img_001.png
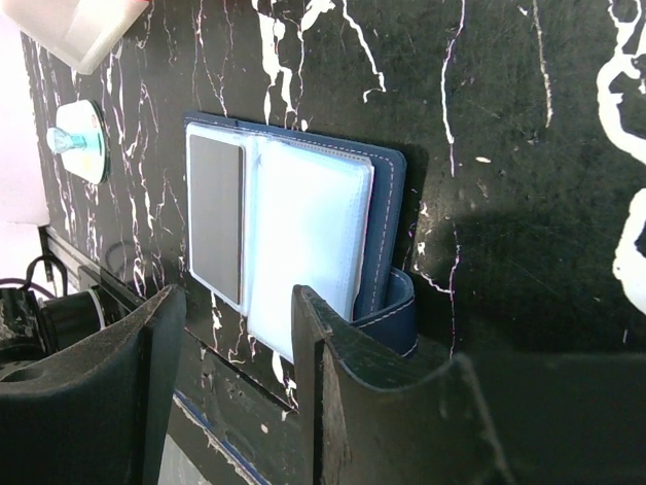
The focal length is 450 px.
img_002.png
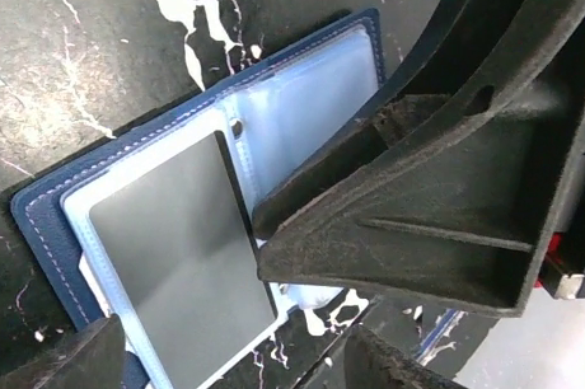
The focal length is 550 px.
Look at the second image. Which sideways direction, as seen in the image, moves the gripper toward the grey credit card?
Left
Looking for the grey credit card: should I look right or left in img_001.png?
Left
